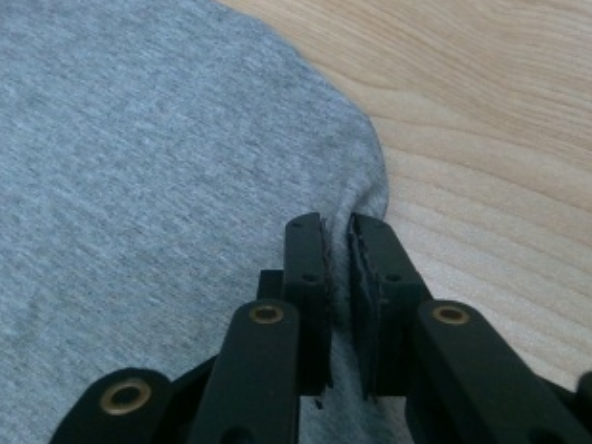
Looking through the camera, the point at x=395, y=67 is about thirteen centimetres away.
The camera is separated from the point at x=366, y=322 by eight centimetres.
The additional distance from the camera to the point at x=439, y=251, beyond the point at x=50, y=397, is three centimetres.
